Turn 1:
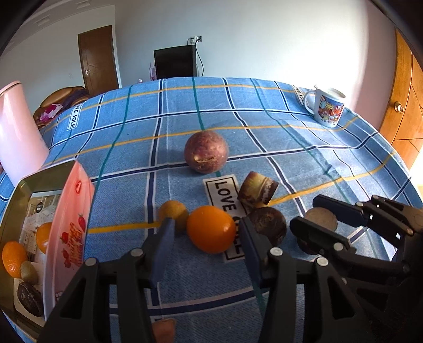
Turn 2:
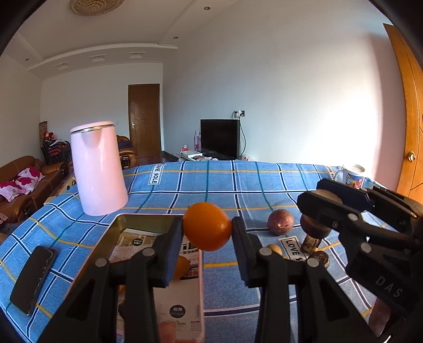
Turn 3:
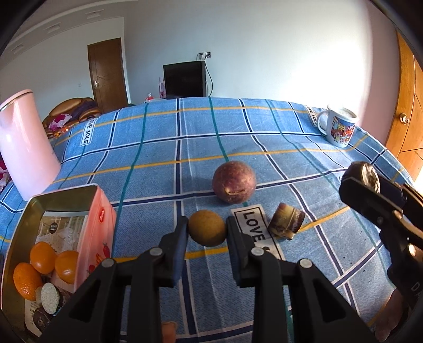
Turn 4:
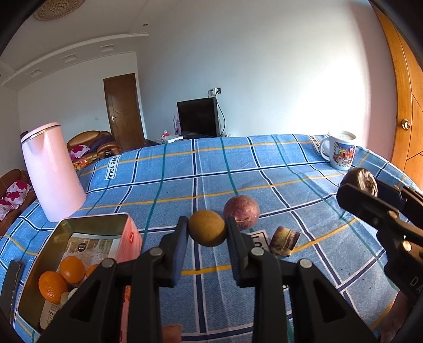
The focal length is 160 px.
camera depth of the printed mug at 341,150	12.4in.
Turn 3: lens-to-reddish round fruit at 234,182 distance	6.4in.
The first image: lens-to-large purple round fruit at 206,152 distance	6.3in.
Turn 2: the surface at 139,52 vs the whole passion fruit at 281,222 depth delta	94.8in.
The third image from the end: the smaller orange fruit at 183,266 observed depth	7.3in.
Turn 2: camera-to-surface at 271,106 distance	54.1in.
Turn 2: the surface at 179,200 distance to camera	15.8in.
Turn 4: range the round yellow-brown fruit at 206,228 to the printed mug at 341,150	16.9in.
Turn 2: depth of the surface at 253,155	68.3in.
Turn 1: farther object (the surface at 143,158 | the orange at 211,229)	The surface at 143,158.
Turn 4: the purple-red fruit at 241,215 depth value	7.7in.
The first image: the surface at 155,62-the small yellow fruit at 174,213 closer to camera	The small yellow fruit at 174,213.
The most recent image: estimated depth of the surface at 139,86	139.0in.
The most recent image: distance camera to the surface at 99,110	122.0in.
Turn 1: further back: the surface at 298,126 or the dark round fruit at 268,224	The surface at 298,126.
